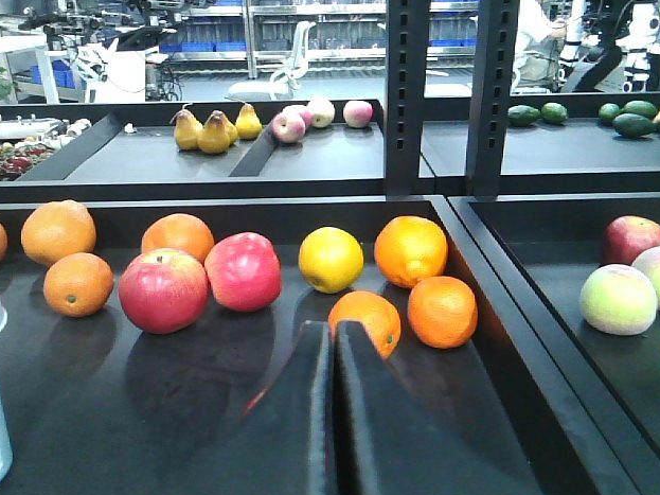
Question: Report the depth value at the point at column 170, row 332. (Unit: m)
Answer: It's about 0.594m away.

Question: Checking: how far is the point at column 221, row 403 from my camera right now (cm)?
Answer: It's about 50.2cm away.

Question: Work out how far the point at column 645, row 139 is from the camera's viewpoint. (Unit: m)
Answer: Looks like 1.357m.

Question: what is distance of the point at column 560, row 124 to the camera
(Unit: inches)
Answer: That's 59.1in.

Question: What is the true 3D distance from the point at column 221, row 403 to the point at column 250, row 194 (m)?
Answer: Roughly 0.459m in a straight line.

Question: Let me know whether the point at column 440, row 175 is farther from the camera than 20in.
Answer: yes

